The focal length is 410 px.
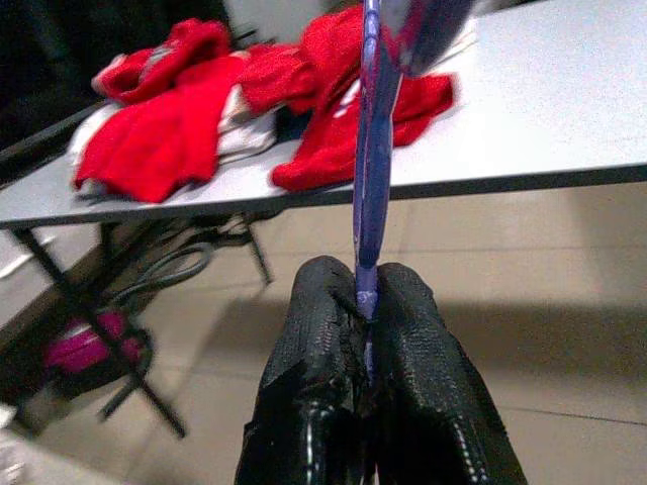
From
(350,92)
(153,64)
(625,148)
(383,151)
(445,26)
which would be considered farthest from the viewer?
(153,64)

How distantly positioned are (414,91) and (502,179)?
16.3 centimetres

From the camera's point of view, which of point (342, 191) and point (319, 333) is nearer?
point (319, 333)

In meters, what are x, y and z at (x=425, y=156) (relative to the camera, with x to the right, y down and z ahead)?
(0.096, -0.077, 0.390)

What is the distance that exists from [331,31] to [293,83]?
3.73 inches

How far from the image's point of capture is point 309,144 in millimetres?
424

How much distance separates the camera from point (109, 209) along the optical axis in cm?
49.5

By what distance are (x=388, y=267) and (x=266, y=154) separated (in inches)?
16.80

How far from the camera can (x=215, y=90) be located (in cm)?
54.3

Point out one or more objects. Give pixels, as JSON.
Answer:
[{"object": "purple hanger wire", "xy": [368, 153]}]

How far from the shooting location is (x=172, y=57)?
0.599 m

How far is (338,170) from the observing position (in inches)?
14.45

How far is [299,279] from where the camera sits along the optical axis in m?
0.086

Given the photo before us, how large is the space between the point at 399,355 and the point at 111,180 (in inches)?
19.40

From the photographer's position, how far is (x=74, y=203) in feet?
1.821

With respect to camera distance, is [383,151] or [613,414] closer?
[383,151]

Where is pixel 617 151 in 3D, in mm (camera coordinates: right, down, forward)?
(221, -65, 309)

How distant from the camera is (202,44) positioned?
2.021ft
